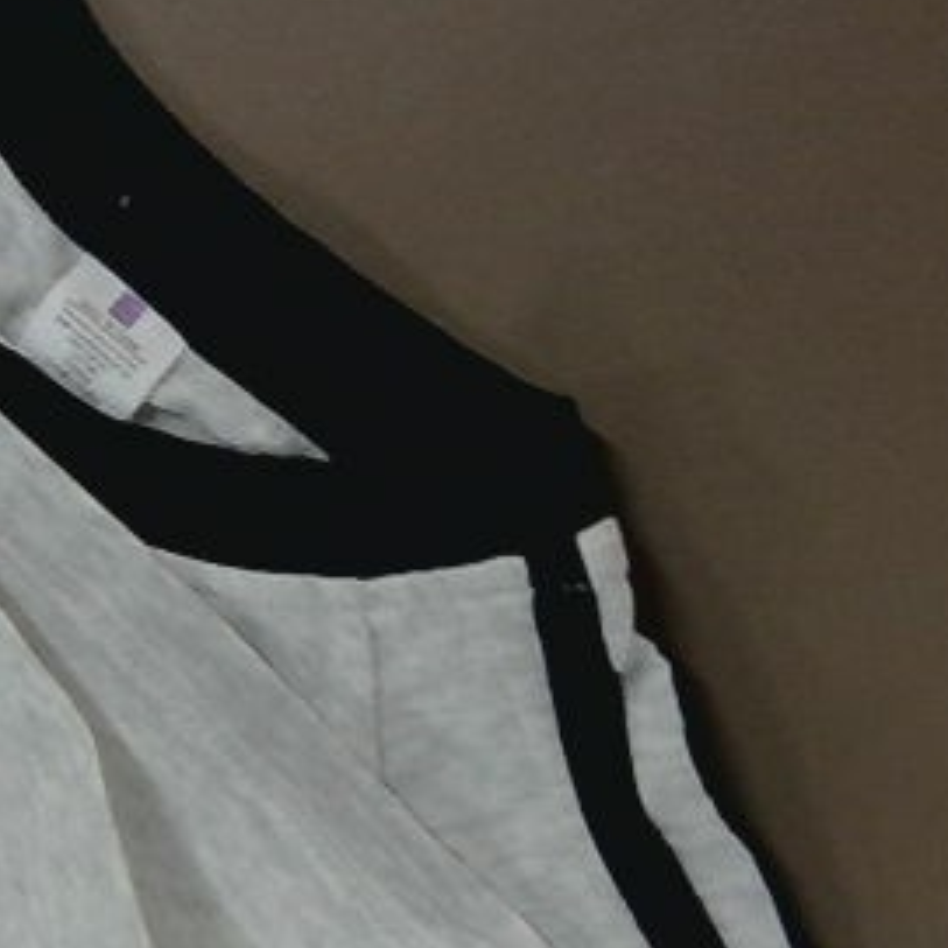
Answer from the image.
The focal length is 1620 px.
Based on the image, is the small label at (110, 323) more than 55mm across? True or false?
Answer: false
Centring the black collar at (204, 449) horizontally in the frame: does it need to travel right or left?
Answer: right
